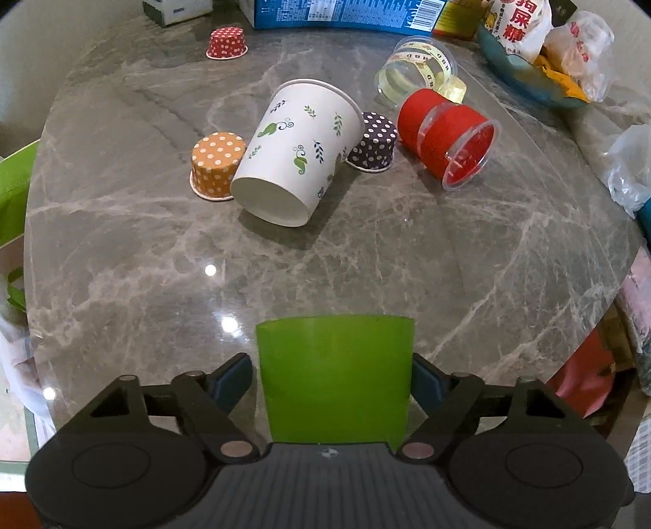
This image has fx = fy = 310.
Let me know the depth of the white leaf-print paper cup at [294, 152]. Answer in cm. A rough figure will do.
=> About 16 cm from the camera.
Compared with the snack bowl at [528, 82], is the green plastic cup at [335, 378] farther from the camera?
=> no
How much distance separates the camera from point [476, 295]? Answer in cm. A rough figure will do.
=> Around 21 cm.
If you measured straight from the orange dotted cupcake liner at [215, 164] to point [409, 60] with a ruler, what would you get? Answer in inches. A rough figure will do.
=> ~8 in
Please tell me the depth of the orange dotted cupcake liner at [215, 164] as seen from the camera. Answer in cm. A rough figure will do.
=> It's about 18 cm away.
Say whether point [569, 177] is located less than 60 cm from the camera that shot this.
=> yes
